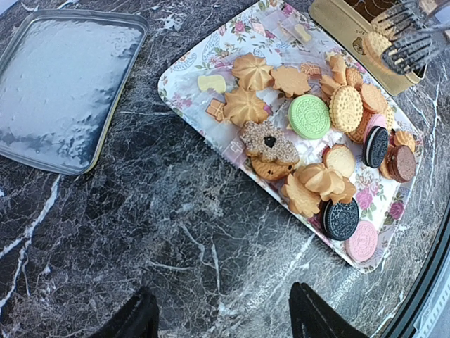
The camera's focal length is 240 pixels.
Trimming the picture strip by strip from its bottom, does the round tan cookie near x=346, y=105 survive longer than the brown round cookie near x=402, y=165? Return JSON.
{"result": "yes"}
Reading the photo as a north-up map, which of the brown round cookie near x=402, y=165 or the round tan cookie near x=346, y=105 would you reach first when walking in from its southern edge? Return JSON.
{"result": "the brown round cookie"}
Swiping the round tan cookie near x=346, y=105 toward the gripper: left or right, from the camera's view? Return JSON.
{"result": "left"}
